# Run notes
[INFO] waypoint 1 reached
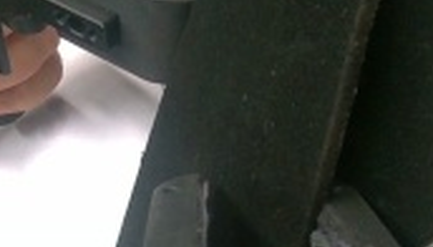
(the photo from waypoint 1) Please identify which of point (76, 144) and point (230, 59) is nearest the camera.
point (230, 59)
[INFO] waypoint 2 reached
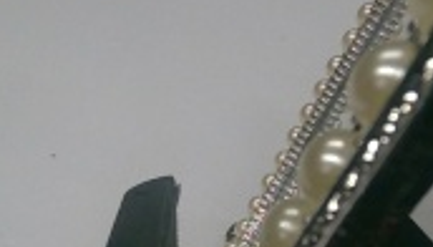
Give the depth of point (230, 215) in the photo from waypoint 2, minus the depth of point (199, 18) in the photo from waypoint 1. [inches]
3.0in
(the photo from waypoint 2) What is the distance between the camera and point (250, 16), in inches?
approx. 12.9in
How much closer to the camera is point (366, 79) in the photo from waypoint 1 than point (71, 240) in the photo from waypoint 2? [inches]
4.1in
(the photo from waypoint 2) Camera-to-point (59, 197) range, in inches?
approx. 8.3in
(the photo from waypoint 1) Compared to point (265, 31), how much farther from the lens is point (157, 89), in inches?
approx. 5.5in
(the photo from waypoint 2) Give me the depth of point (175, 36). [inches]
approx. 12.3in
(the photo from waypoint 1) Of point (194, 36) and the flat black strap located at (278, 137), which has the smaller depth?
the flat black strap located at (278, 137)
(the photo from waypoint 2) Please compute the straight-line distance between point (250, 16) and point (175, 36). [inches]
approx. 1.9in
